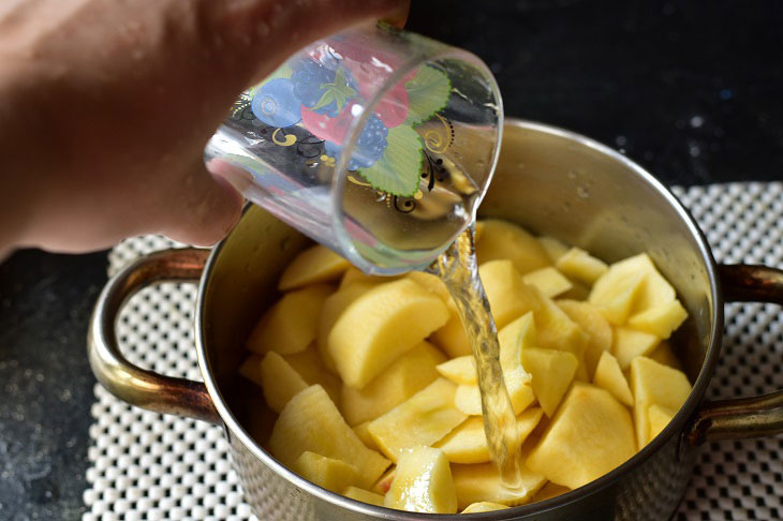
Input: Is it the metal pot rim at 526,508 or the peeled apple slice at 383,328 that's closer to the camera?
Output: The metal pot rim
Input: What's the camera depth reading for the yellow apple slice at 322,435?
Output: 52.4 centimetres
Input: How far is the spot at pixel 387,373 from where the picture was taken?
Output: 55.5 centimetres
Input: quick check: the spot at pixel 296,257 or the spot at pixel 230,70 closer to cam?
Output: The spot at pixel 230,70
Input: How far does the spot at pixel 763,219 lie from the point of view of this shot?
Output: 63.5 centimetres
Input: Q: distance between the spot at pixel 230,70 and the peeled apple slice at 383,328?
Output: 16.6 centimetres
